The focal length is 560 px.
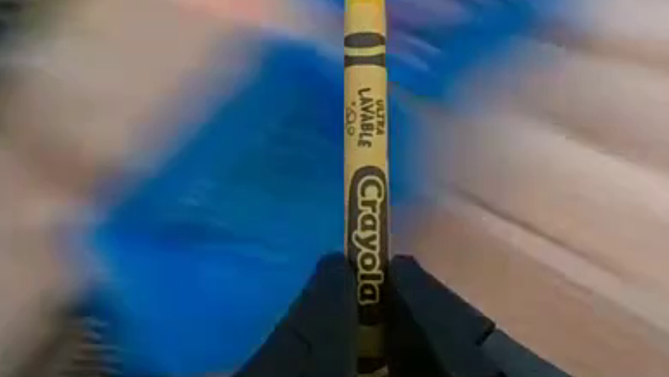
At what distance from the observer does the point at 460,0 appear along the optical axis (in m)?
0.304

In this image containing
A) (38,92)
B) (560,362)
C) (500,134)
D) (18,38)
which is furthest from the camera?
(18,38)

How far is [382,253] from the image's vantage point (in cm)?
10.0

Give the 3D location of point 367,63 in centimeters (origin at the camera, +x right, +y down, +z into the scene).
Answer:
(0.6, -2.3, 10.5)

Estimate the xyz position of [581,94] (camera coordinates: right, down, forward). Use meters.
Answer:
(0.115, -0.044, 0.260)

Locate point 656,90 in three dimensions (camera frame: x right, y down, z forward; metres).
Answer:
(0.141, -0.043, 0.246)

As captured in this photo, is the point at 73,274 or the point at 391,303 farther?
the point at 73,274

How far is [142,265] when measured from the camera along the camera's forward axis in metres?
0.314

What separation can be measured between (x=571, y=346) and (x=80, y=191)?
0.328 m

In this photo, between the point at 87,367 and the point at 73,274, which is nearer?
the point at 87,367

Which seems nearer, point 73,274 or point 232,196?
point 232,196

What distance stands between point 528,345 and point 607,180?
0.077 meters

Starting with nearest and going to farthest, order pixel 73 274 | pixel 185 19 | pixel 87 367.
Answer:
pixel 87 367
pixel 73 274
pixel 185 19

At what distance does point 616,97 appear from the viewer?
252mm

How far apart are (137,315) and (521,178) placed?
0.654ft

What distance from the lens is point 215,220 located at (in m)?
0.319

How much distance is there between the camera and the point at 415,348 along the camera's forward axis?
76 mm

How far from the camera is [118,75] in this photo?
1.427 feet

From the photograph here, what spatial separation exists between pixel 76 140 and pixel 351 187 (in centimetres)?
37.8

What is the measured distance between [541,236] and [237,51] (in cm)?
24.0

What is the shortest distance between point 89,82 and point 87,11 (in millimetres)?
96

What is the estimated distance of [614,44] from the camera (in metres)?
0.264

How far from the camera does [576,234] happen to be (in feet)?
0.768
